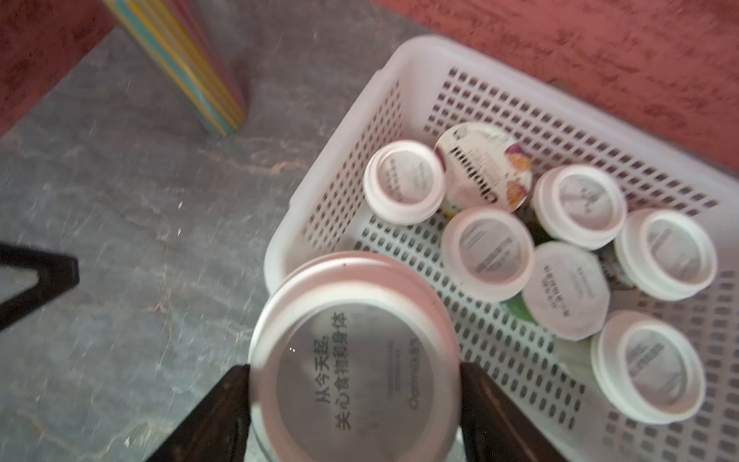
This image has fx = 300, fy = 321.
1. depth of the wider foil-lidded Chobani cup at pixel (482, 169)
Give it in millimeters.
approx. 300 mm
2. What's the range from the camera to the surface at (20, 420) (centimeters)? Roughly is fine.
approx. 27 cm
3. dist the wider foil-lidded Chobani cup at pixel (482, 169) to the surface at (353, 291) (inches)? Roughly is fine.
approx. 10 in
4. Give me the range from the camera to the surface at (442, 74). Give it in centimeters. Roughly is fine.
approx. 29 cm
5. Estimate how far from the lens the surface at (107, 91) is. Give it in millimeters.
approx. 355 mm
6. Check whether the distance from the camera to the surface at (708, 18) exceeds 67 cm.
no
